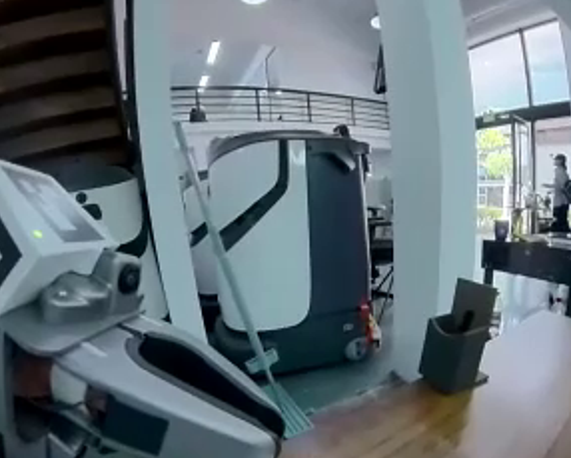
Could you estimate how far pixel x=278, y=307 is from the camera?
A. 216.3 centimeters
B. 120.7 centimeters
B
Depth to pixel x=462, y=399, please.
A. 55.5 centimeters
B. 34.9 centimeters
B
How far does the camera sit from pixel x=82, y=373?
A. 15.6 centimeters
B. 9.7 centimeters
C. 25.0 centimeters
B
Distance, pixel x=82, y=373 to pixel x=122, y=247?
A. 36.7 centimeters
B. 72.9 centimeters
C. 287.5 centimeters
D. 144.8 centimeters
D
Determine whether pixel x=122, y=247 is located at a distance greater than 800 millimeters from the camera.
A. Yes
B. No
A
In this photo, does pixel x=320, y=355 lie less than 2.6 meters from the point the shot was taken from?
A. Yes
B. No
A
